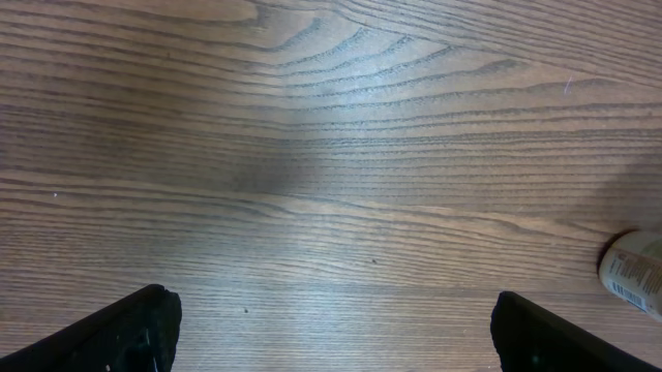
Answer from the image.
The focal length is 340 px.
<question>How deep is the bottle relative to the fingertips, in the gripper's pointing direction? I need it in centimeters. Tell me briefly.</question>
<answer>Roughly 16.0 cm ahead of the tips.</answer>
<question>If I wanted my jaws lined up with the bottle, how far would I slide sideways? I need it in centimeters. Tell me briefly.</question>
<answer>26.0 cm to the right, approximately.</answer>
